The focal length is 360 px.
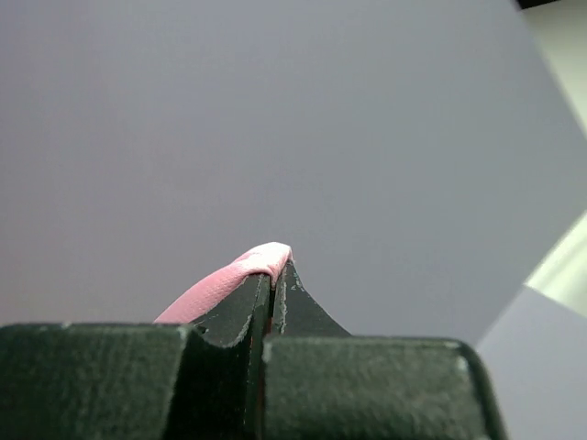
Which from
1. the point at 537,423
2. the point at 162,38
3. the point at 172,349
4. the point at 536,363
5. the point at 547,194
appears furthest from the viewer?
the point at 547,194

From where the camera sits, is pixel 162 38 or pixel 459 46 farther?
pixel 459 46

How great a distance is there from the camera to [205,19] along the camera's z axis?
441mm

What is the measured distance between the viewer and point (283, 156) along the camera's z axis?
48.8 cm

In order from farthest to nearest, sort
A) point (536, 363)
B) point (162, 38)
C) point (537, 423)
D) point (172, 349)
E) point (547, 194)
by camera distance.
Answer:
1. point (547, 194)
2. point (536, 363)
3. point (537, 423)
4. point (162, 38)
5. point (172, 349)

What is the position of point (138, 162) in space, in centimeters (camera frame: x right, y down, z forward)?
(-20.2, -7.8, 46.8)

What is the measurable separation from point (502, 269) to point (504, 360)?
0.142m

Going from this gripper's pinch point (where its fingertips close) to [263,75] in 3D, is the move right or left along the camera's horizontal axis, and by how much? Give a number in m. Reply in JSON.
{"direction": "left", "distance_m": 0.031}

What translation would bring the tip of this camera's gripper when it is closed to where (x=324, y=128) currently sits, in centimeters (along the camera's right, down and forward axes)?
(5.0, -14.5, 33.9)

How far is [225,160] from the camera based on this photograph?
0.480 metres

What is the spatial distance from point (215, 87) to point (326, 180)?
19.2cm

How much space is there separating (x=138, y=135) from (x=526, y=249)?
61.2 cm

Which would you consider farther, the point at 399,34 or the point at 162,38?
the point at 399,34

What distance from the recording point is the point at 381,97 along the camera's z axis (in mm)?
490

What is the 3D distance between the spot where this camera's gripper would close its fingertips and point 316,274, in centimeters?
39.0

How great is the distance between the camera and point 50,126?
0.453 meters

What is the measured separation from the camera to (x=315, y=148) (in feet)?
1.614

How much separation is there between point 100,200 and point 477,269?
571 millimetres

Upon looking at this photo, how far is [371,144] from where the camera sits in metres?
0.502

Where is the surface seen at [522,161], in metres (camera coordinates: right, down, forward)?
(0.352, -0.093, 0.543)

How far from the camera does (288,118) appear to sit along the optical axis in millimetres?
478

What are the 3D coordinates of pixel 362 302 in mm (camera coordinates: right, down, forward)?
(109, 123, 553)

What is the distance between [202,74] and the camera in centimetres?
45.3

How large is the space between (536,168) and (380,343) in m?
0.641

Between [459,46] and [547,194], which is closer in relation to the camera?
[459,46]

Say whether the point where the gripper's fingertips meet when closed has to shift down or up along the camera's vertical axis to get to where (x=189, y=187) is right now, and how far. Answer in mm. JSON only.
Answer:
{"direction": "up", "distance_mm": 65}

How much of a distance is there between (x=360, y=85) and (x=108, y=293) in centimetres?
45.2
